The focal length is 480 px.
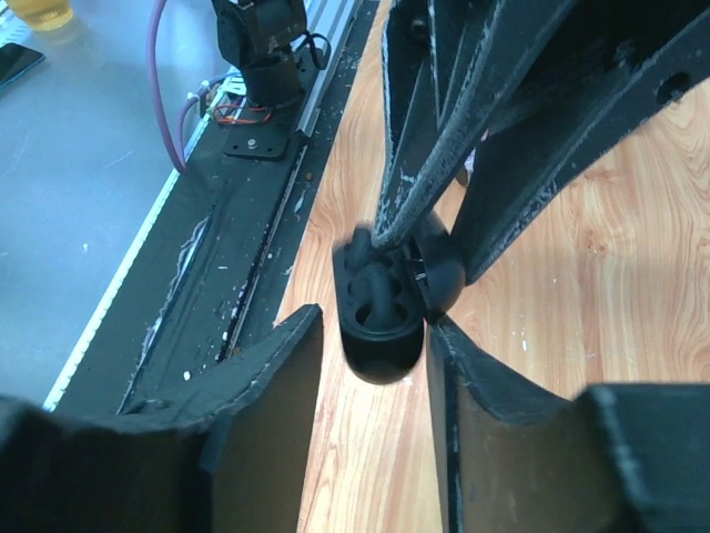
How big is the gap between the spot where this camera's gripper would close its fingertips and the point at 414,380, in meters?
0.242

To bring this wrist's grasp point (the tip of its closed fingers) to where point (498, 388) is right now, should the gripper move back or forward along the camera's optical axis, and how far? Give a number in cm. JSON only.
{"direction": "back", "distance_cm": 6.6}

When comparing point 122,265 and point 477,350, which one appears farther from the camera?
point 122,265

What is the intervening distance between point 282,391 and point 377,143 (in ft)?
1.505

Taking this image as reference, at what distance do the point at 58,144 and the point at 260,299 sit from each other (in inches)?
13.67

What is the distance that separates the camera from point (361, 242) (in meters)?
0.143

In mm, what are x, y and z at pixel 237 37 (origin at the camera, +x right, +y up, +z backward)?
(-112, 221, -465)

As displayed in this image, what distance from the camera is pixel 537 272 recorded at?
0.413 metres

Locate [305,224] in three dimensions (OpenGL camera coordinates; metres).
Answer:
(-0.048, 0.041, -0.478)

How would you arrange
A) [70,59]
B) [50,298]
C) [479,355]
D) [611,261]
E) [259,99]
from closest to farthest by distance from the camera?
1. [479,355]
2. [611,261]
3. [50,298]
4. [259,99]
5. [70,59]

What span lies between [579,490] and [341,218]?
0.445 metres

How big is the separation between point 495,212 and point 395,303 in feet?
0.130

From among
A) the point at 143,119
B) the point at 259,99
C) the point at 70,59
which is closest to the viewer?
the point at 259,99

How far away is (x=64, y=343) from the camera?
1.418 ft

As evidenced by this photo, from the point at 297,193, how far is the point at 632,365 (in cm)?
34.9

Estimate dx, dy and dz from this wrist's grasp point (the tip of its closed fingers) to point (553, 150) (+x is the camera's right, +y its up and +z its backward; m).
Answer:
(0.048, 0.049, 0.025)

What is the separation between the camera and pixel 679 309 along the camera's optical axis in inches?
14.82

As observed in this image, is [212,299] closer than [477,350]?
No

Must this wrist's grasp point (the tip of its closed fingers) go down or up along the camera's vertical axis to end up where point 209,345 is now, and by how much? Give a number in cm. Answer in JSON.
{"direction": "down", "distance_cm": 5.0}

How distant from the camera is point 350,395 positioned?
0.375 meters

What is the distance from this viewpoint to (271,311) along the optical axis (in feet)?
1.413

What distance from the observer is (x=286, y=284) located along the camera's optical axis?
44.2 centimetres

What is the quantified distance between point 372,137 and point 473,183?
1.327 feet

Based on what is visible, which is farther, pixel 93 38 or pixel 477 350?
pixel 93 38

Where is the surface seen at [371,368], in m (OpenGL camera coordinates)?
(0.005, -0.027, -0.128)

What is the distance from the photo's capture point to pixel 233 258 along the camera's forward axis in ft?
1.521

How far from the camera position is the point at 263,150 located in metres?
0.530
